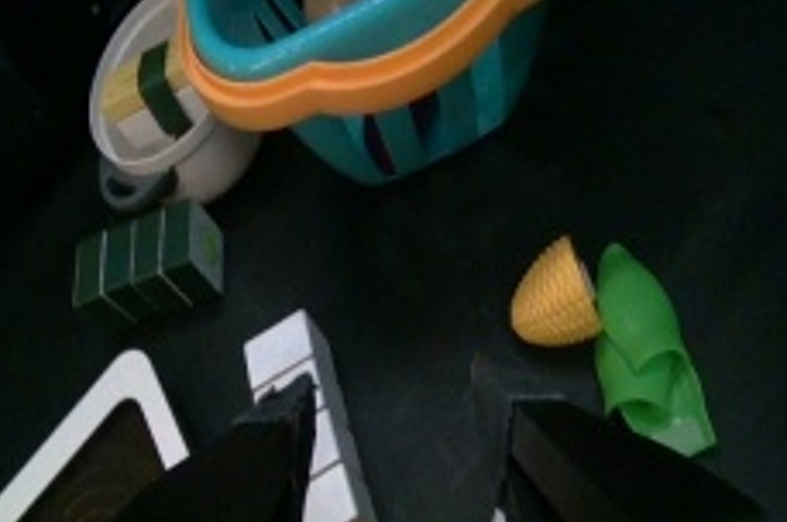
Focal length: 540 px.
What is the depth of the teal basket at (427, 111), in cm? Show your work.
True size ≈ 16.8 cm
Edges: (183, 36), (537, 36)
Size in pixels = 537 - 183 = 354 px
Depth = focal length × true size / size in pixels = 540 × 16.8 / 354 = 25.6 cm
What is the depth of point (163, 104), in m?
0.336
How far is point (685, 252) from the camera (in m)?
0.268
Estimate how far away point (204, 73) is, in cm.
22.5
